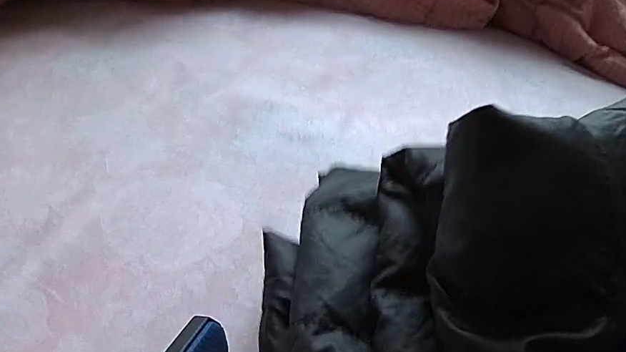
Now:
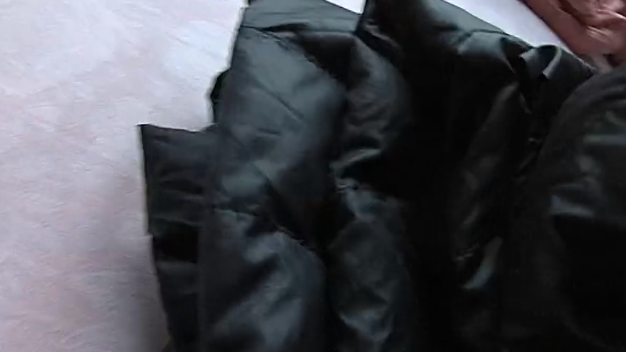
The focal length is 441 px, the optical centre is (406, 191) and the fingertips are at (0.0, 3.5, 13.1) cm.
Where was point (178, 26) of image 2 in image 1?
[288, 202]
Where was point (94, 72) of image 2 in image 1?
[229, 247]
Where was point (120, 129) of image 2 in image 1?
[255, 285]
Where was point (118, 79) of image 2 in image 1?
[248, 250]
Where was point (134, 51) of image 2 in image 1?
[257, 227]
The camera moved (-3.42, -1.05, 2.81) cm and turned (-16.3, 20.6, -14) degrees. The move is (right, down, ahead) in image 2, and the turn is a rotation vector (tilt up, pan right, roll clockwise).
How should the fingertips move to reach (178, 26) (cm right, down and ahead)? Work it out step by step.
Same point in image 1: (288, 202)
Lens distortion: too large to triangulate
Estimated depth ≈ 14.5 cm
Right of the camera ≈ -8.8 cm
Down from the camera ≈ -6.4 cm
From the fingertips = (right, down, depth) − fingertips = (-8.8, -6.4, 14.5) − (0.0, 3.5, 13.1) = (-8.8, -9.9, 1.4) cm
Would closing now pinch that exact spot? no
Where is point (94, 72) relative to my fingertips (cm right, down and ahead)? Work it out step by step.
Same point in image 1: (229, 247)
Lens distortion: too large to triangulate
Estimated depth ≈ 11.1 cm
Right of the camera ≈ -10.0 cm
Down from the camera ≈ -3.8 cm
From the fingertips = (right, down, depth) − fingertips = (-10.0, -3.8, 11.1) − (0.0, 3.5, 13.1) = (-10.0, -7.3, -2.0) cm
Would closing now pinch that exact spot? no
